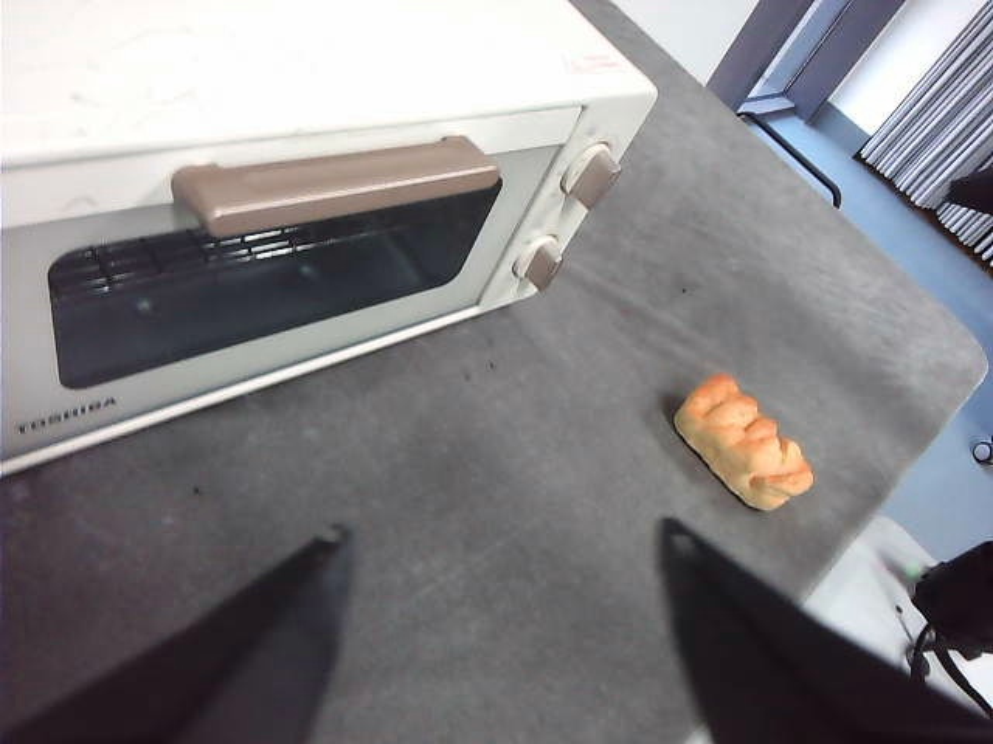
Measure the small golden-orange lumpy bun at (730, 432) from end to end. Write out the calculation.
True span ≈ 10.5 cm
Edges: (691, 392), (793, 498)
Apparent span = √((793 - 691)² + (498 - 392)²) = 147 px
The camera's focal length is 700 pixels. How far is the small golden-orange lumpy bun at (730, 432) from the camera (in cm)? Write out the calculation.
Depth = focal length × true span / apparent span = 700 × 10.5 / 147 = 50.0 cm
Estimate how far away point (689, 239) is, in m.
0.74
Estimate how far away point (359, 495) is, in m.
0.41
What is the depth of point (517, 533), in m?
0.44
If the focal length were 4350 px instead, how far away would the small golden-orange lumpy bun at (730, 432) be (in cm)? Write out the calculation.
Depth = focal length × true span / apparent span = 4350 × 10.5 / 147 = 310.7 cm
